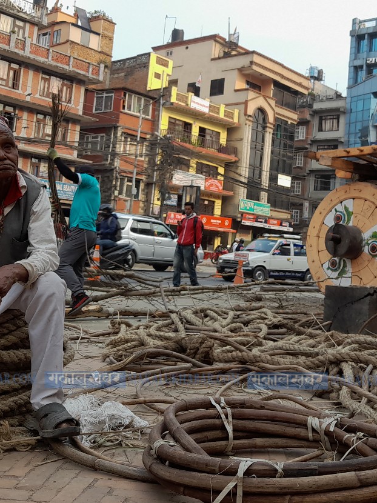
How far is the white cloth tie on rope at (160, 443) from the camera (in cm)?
185.4
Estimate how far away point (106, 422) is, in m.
2.410
